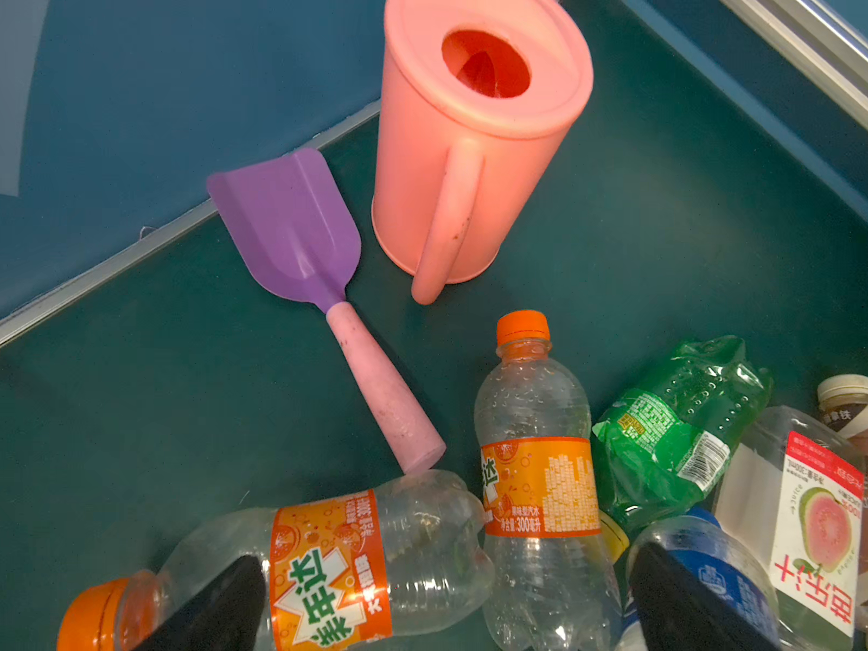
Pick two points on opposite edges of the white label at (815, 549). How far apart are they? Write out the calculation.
Actual span ~ 9.0 cm
Opposite edges: (809, 609), (826, 449)
Apparent span = sqrt((826 - 809)**2 + (609 - 449)**2) = 161 px
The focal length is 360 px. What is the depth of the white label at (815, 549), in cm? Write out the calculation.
Depth = focal length * actual span / apparent span = 360 * 9.0 / 161 = 20.1 cm
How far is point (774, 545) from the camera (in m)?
0.202
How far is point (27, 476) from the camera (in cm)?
17.3
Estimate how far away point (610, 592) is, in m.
0.164
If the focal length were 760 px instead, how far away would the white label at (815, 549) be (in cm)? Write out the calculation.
Depth = focal length * actual span / apparent span = 760 * 9.0 / 161 = 42.5 cm
